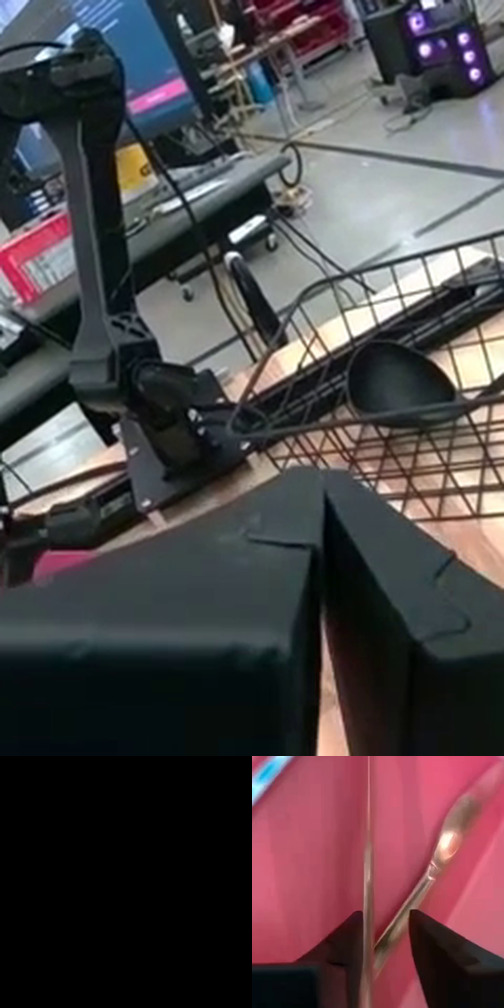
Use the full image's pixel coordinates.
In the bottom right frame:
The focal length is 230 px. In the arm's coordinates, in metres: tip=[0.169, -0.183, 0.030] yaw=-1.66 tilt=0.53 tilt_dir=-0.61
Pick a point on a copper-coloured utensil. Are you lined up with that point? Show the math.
Copper-coloured utensil: at (367, 850)
Spot straight below the gripper: (366, 917)
Gap right in the image ≈ 0.001 m
Gap up in the image ≈ 0.044 m
Image right, in the arm's axes = (cos(yaw), sin(yaw)) = (cos(-1.66), sin(-1.66)) = (-0.089, -0.996)
Image up, in the arm's axes = (-sin(yaw), cos(yaw)) = (0.996, -0.089)
Move = gap right × image right + gap up × image up = 0.001 × (-0.089, -0.996) + 0.044 × (0.996, -0.089) = (0.044, -0.005) m
Goal = tip + move = (0.169, -0.183) + (0.044, -0.005) = (0.213, -0.188) m
Length of the move = √(0.044² + (-0.005)²) = 0.044 m
Lined up (within 0.02 m)? 0.044 ≥ 0.02, so no
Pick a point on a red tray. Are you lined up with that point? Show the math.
Red tray: at (302, 879)
Spot straight below the gripper: (366, 917)
Gap right in the image ≈ -0.040 m
Gap up in the image ≈ 0.025 m
Image right, in the arm's axes = (cos(yaw), sin(yaw)) = (cos(-1.66), sin(-1.66)) = (-0.089, -0.996)
Image up, in the arm's axes = (-sin(yaw), cos(yaw)) = (0.996, -0.089)
Move = gap right × image right + gap up × image up = -0.040 × (-0.089, -0.996) + 0.025 × (0.996, -0.089) = (0.028, 0.038) m
Goal = tip + move = (0.169, -0.183) + (0.028, 0.038) = (0.197, -0.145) m
Length of the move = √(0.028² + 0.038²) = 0.047 m
Lined up (within 0.02 m)? 0.047 ≥ 0.02, so no
